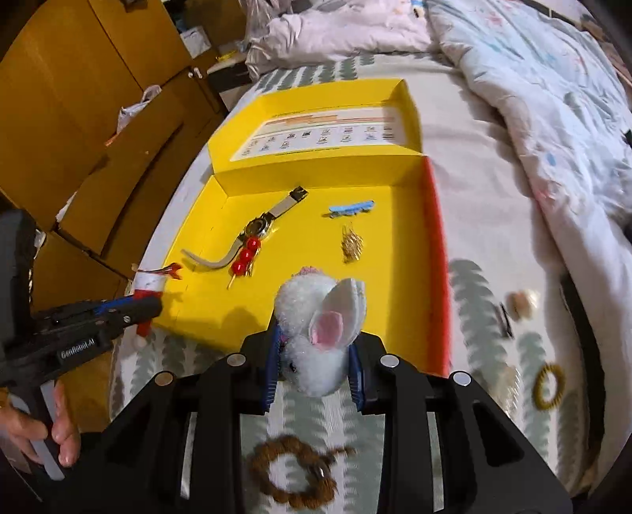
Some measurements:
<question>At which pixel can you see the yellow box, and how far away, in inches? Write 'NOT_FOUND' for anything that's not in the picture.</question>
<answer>column 198, row 308, 11.6 inches</answer>
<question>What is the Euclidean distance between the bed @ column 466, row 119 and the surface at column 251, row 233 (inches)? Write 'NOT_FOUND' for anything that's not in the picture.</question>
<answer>17.3 inches</answer>
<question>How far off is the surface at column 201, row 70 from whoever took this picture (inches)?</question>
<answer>45.3 inches</answer>
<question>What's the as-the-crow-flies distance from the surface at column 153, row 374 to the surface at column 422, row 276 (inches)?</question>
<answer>14.7 inches</answer>
